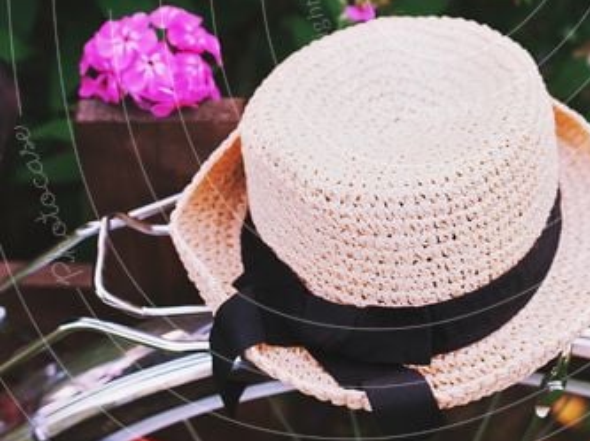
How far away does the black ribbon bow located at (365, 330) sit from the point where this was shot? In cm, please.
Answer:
130.8cm.
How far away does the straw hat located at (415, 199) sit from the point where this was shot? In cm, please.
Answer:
129.2cm.
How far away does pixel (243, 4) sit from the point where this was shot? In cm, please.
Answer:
177.6cm.
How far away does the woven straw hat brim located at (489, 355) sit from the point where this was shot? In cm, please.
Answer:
133.3cm.
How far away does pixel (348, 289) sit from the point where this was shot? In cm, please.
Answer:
130.8cm.
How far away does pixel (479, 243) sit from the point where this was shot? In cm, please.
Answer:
131.6cm.
